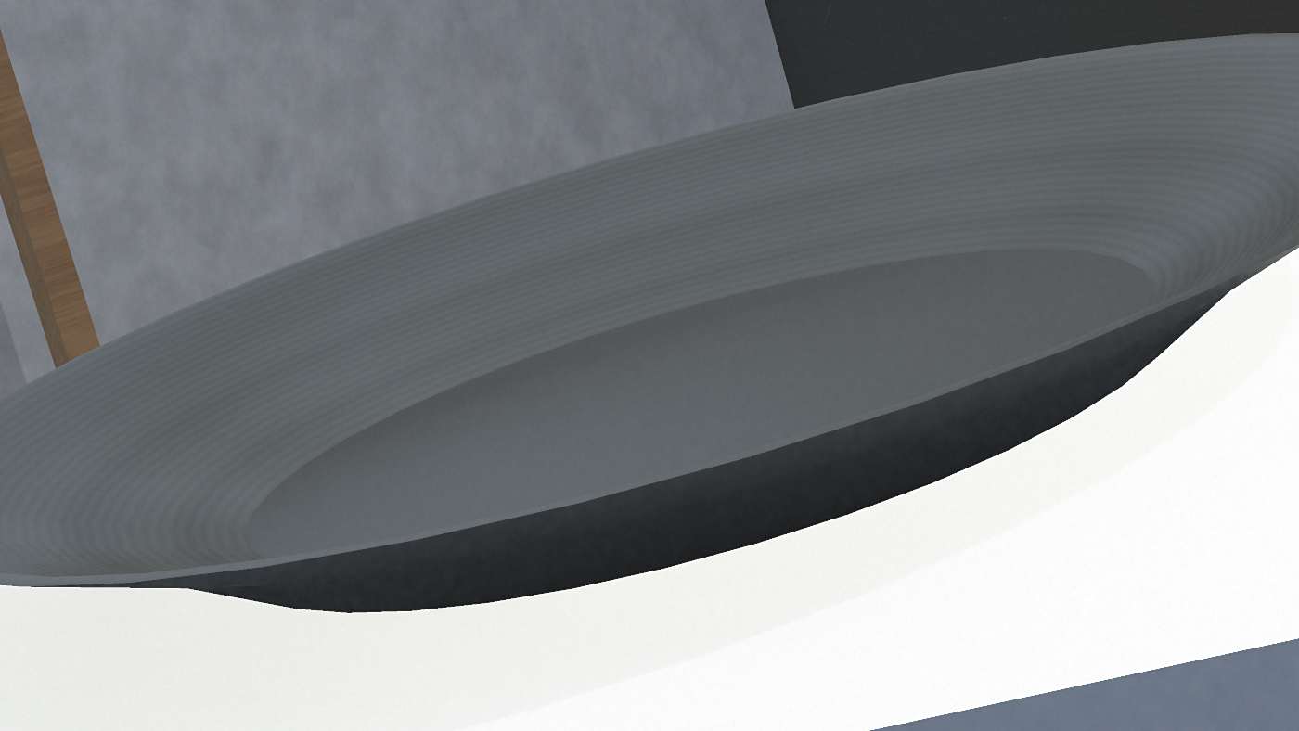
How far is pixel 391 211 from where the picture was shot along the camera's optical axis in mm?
4440

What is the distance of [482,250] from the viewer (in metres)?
0.662

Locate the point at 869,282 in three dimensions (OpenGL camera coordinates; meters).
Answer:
(0.032, 0.012, -0.618)

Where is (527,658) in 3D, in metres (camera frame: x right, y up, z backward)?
(-0.014, -0.034, -0.490)

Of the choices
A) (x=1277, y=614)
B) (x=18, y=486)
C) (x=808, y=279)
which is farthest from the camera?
(x=808, y=279)

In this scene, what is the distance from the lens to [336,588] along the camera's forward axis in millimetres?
511

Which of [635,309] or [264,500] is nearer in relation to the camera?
[264,500]

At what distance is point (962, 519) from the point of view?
496 millimetres

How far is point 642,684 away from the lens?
467mm

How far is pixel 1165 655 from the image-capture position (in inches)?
16.72

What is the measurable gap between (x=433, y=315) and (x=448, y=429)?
5.0cm

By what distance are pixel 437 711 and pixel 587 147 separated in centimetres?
421.0

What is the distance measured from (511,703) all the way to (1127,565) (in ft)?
0.232

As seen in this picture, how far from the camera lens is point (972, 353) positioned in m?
0.557

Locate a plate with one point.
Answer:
[666, 341]

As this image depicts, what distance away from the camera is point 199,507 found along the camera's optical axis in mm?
584

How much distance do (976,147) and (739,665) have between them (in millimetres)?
196

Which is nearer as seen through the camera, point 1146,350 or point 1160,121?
point 1146,350
